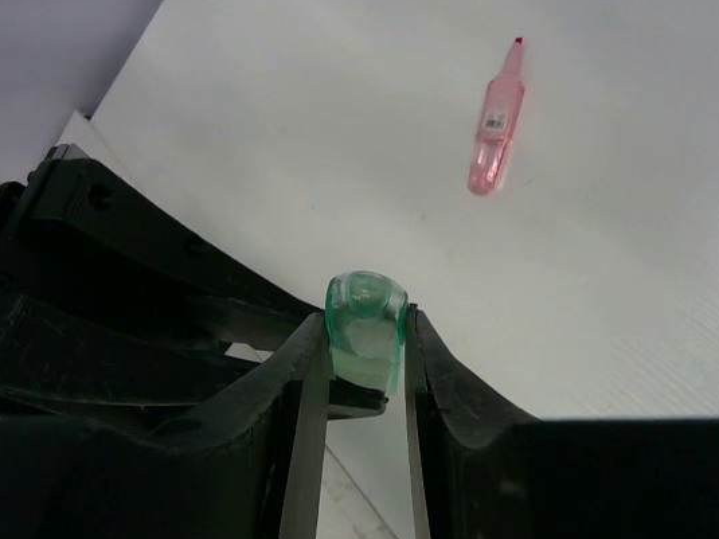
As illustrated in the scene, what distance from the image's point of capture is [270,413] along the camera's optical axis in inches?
3.22

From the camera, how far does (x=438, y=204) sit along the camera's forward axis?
0.400 metres

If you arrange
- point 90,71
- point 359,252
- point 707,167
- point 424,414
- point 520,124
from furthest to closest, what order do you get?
point 90,71 → point 359,252 → point 520,124 → point 707,167 → point 424,414

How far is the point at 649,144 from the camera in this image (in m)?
0.329

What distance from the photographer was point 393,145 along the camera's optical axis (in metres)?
0.425

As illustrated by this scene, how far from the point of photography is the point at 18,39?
562mm

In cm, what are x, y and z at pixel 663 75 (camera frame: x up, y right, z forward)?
(12.6, 19.7, 32.9)

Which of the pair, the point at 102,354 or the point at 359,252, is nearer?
the point at 102,354

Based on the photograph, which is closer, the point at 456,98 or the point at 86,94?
the point at 456,98

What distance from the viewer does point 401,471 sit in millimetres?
395

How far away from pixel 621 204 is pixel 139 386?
0.997 ft

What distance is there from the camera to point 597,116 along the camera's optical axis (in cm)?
34.7

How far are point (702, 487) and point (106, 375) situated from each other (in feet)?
0.497

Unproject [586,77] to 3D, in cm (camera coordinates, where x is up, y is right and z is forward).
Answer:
(13.3, 15.6, 35.3)

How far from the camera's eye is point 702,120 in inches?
12.42

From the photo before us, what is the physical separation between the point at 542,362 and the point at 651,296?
8.1cm

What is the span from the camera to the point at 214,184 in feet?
1.707

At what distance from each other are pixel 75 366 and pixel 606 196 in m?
0.316

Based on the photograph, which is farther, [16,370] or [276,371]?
[16,370]

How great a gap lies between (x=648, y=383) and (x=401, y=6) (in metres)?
0.343

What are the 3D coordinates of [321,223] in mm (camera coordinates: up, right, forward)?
(39, -31, 452)

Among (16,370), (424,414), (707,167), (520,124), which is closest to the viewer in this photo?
(424,414)

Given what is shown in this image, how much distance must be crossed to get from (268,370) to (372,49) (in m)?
0.399
